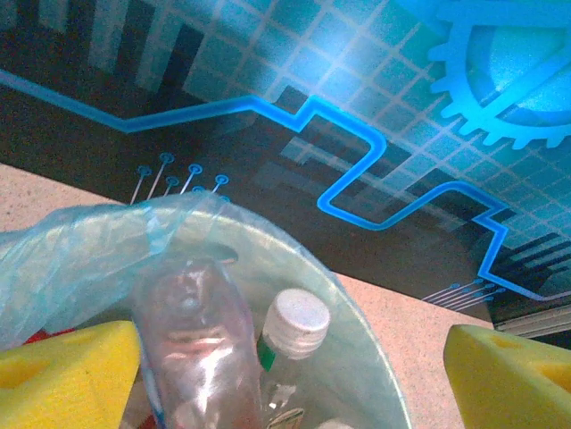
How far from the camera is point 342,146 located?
0.405m

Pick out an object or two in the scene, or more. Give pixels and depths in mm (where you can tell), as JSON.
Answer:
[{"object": "clear bottle", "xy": [192, 331]}, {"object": "bag", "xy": [80, 255], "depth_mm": 168}, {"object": "white-capped bottle", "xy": [294, 326], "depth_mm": 212}]

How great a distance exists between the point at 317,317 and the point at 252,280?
57mm

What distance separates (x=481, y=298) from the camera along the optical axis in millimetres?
736

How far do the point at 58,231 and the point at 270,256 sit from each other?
11.9 centimetres

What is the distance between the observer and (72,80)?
0.344 m

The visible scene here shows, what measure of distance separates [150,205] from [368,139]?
0.280 meters

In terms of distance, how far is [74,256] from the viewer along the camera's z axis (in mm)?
167

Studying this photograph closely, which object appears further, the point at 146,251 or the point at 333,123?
the point at 333,123

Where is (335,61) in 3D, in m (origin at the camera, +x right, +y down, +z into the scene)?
(0.046, -0.141, 0.320)

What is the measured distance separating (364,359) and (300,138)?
251 mm

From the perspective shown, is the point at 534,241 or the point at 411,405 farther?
the point at 411,405

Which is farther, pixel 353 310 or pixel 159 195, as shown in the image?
pixel 159 195

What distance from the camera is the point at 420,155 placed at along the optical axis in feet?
1.354

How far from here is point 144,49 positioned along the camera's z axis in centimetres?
31.6

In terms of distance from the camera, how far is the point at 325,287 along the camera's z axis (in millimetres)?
240

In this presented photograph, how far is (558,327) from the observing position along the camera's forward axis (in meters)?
0.756

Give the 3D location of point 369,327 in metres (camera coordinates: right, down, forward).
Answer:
(0.057, 0.077, 0.236)
